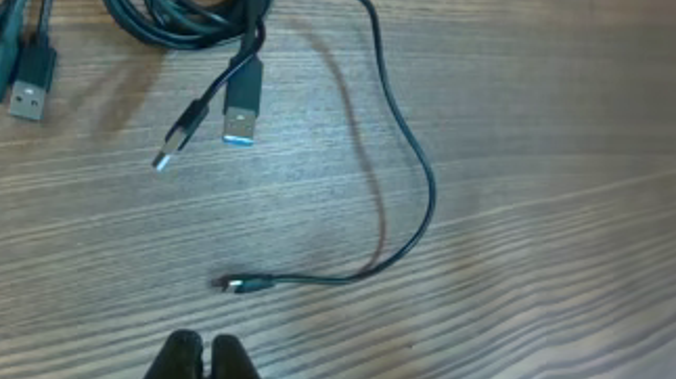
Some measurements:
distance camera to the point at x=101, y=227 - 271 mm
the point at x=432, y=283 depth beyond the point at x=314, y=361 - 57 mm
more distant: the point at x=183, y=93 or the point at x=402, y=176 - the point at x=402, y=176
